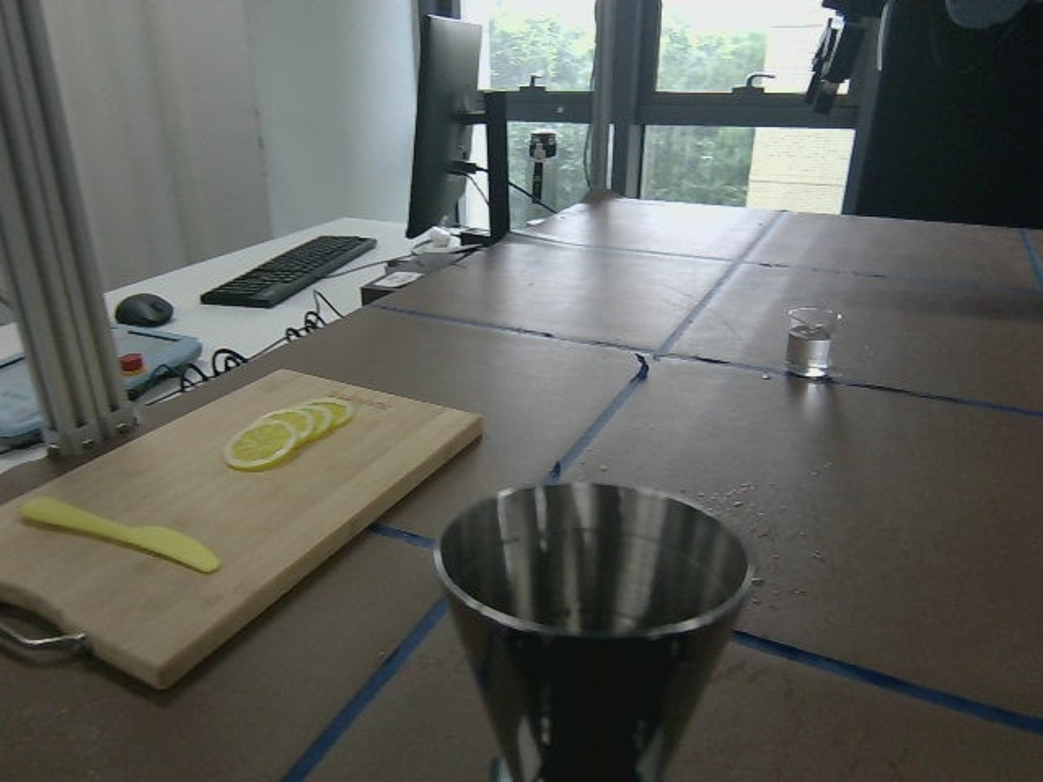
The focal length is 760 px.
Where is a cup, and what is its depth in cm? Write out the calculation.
Pixel: (812, 325)
Edge pixels: (788, 341), (830, 342)
Span in pixels = √((830 - 788)² + (342 - 341)²) = 42 px
Real span ≈ 4.3 cm
Distance from the camera = focal length · real span / span in pixels = 760 · 4.3 / 42 = 77.8 cm
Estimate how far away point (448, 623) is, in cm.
45.7
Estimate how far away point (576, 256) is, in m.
1.28
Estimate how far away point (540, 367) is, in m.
0.83
